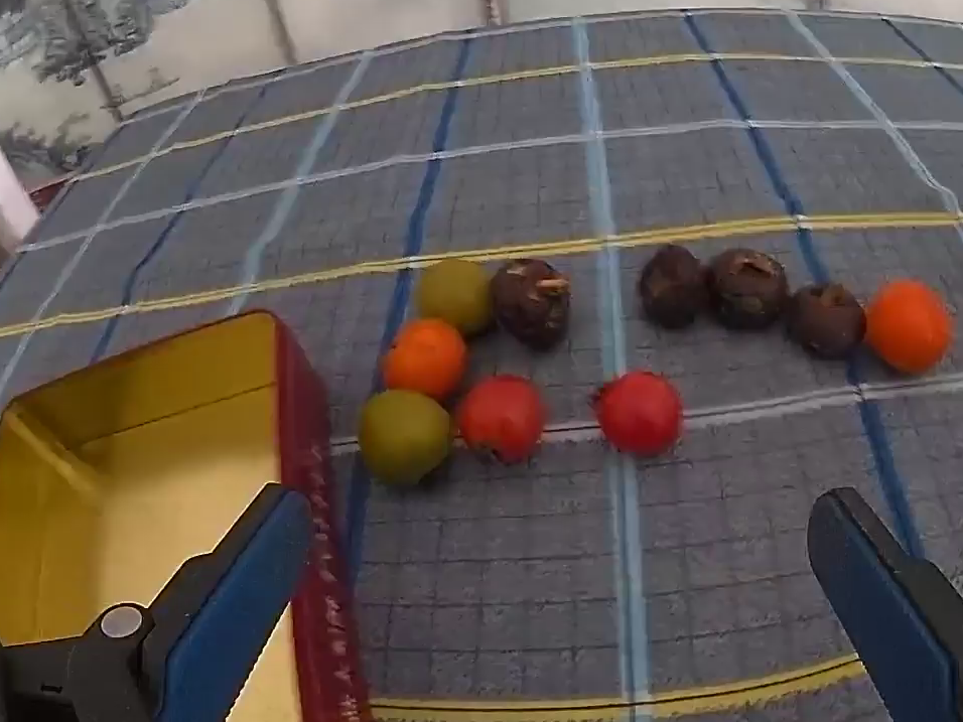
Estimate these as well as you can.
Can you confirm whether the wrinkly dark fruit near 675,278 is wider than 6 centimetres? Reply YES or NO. NO
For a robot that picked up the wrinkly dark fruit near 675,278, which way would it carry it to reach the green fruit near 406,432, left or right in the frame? Left
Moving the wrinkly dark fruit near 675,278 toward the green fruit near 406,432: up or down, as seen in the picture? Down
